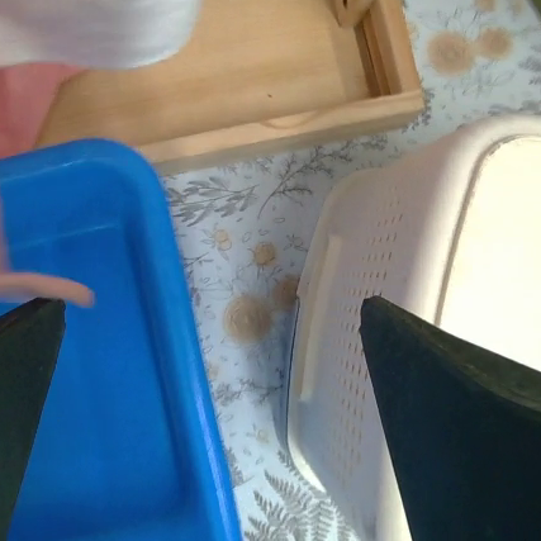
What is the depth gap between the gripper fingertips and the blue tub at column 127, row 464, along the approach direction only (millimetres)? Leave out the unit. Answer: 35
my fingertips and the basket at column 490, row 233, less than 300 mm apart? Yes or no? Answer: Yes.
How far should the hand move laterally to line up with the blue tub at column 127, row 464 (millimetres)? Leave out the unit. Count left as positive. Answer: 72
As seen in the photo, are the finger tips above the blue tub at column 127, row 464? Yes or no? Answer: Yes.
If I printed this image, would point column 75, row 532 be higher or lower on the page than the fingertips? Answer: Lower.
